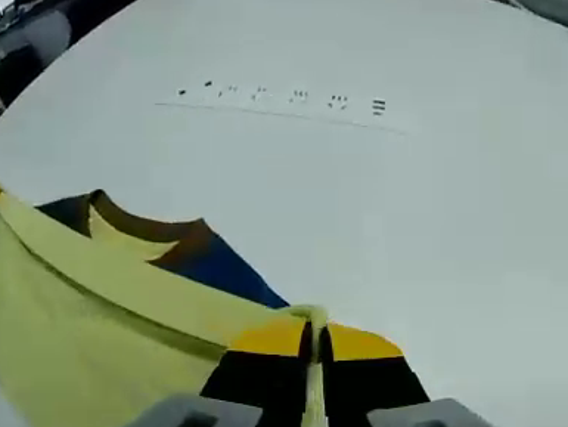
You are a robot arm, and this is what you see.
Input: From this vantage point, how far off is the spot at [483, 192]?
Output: around 22.5 cm
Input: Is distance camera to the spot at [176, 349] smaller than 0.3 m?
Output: yes
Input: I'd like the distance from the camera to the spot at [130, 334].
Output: around 18.8 cm
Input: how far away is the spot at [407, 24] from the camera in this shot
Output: around 41.2 cm
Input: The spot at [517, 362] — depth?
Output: around 14.8 cm
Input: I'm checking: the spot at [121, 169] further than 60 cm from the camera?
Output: no
